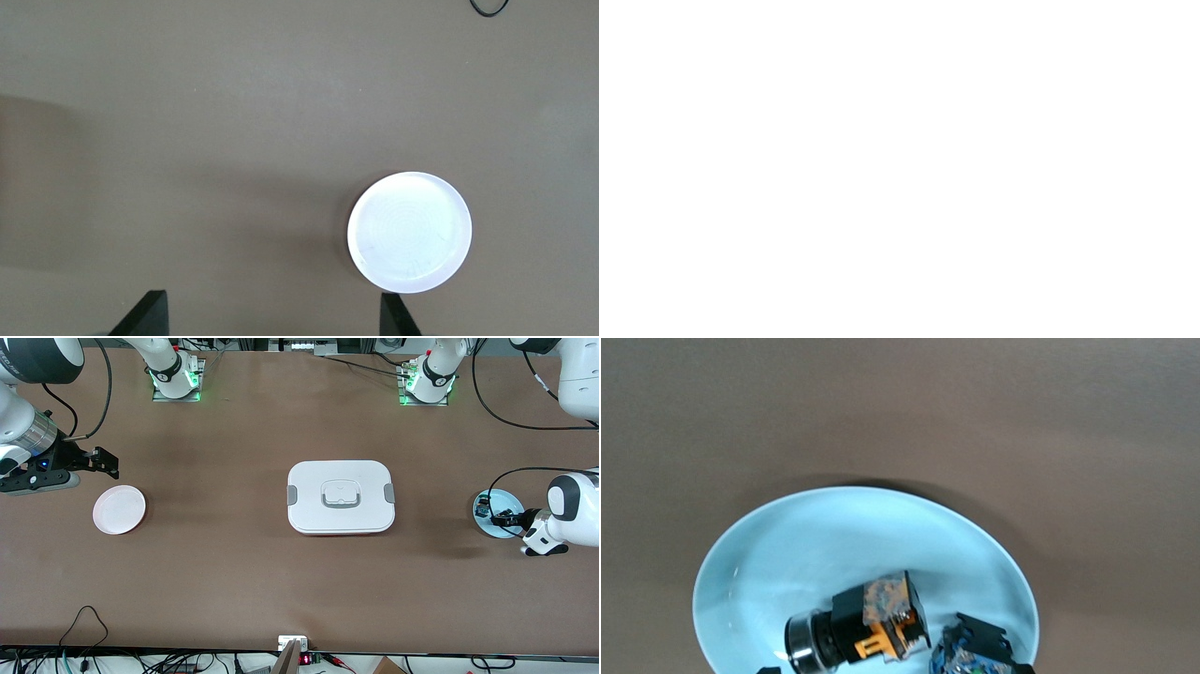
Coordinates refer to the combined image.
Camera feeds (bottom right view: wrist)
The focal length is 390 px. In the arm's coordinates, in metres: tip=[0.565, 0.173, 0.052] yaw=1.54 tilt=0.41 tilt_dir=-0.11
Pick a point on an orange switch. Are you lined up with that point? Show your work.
Orange switch: pixel (865, 627)
Spot straight below the gripper: (903, 637)
Gap right in the image ≈ -0.017 m
Gap up in the image ≈ 0.005 m
Image right, in the arm's axes = (cos(yaw), sin(yaw)) = (cos(1.54), sin(1.54)) = (0.031, 1.000)
Image up, in the arm's axes = (-sin(yaw), cos(yaw)) = (-1.000, 0.031)
Move = gap right × image right + gap up × image up = -0.017 × (0.031, 1.000) + 0.005 × (-1.000, 0.031) = (-0.006, -0.017) m
New position = tip + move = (0.565, 0.173) + (-0.006, -0.017) = (0.559, 0.156) m
Length of the move = √((-0.006)² + (-0.017)²) = 0.018 m
Lined up (within 0.02 m)? 0.018 < 0.02, so yes
